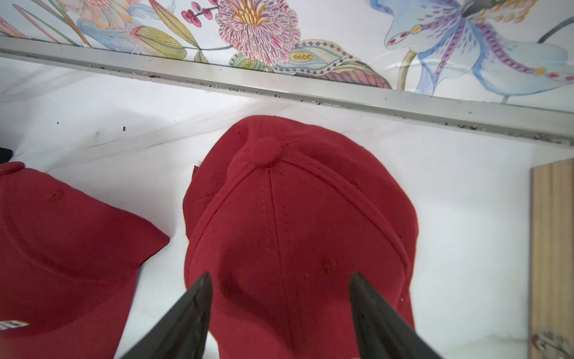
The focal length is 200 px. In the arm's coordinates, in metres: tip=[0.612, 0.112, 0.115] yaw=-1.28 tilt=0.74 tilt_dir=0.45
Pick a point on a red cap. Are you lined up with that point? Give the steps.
Red cap: at (300, 213)
Going straight down, the gripper lands at: (281, 286)
Offset right in the image ≈ 0.009 m
Offset up in the image ≈ 0.032 m
Image right, in the arm's axes = (cos(yaw), sin(yaw)) = (cos(-1.28), sin(-1.28)) = (0.287, -0.958)
Image up, in the arm's axes = (-sin(yaw), cos(yaw)) = (0.958, 0.287)
Move = offset right · image right + offset up · image up = 0.009 · (0.287, -0.958) + 0.032 · (0.958, 0.287) = (0.033, 0.001) m
New position = tip + move = (0.612, 0.112) + (0.033, 0.001) = (0.645, 0.113) m
Distance to move = √(0.033² + 0.001²) = 0.033 m
Lined up (within 0.02 m)? 0.033 ≥ 0.02, so no
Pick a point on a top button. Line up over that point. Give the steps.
Top button: at (266, 150)
Going straight down, the gripper lands at: (281, 286)
Offset right in the image ≈ -0.006 m
Offset up in the image ≈ 0.060 m
Image right, in the arm's axes = (cos(yaw), sin(yaw)) = (cos(-1.28), sin(-1.28)) = (0.287, -0.958)
Image up, in the arm's axes = (-sin(yaw), cos(yaw)) = (0.958, 0.287)
Move = offset right · image right + offset up · image up = -0.006 · (0.287, -0.958) + 0.060 · (0.958, 0.287) = (0.056, 0.023) m
New position = tip + move = (0.612, 0.112) + (0.056, 0.023) = (0.668, 0.135) m
Distance to move = √(0.056² + 0.023²) = 0.061 m
Lined up to begin with (within 0.02 m)? 0.061 ≥ 0.02, so no
